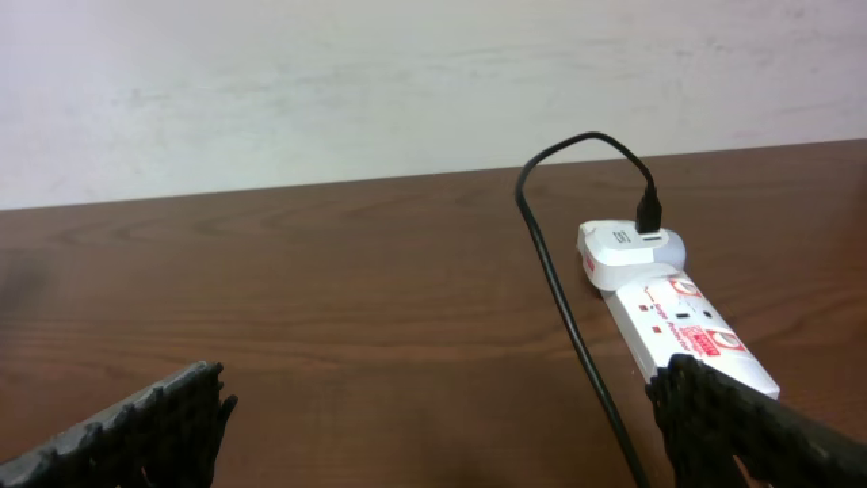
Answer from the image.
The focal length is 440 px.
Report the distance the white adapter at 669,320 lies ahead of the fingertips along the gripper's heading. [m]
0.182
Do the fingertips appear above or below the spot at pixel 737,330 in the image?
below
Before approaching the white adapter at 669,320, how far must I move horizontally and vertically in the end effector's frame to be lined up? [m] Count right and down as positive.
(+0.165, +0.104)
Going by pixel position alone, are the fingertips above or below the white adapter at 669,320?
below
